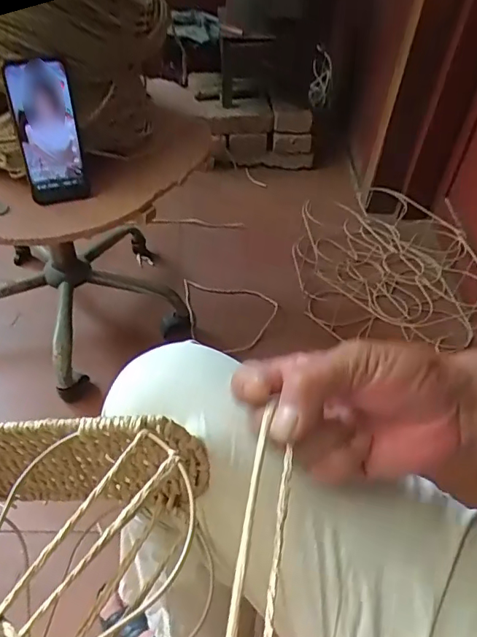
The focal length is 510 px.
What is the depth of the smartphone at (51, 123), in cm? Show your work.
Edges: (32, 59), (61, 202)
True size parallel to the image plane ≈ 17.7 cm
Size in pixels = √((61 − 32)² + (202 − 59)²) = 146 px
Distance from the camera = focal length × true size ÷ size in pixels = 510 × 17.7 ÷ 146 = 61.8 cm
